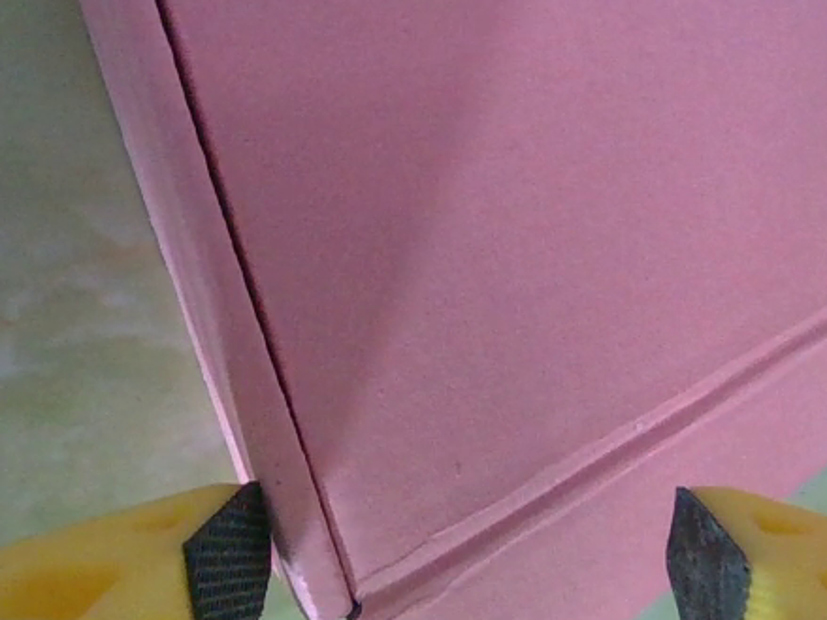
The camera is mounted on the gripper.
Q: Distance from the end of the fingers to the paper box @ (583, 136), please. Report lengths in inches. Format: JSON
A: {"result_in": 2.0}
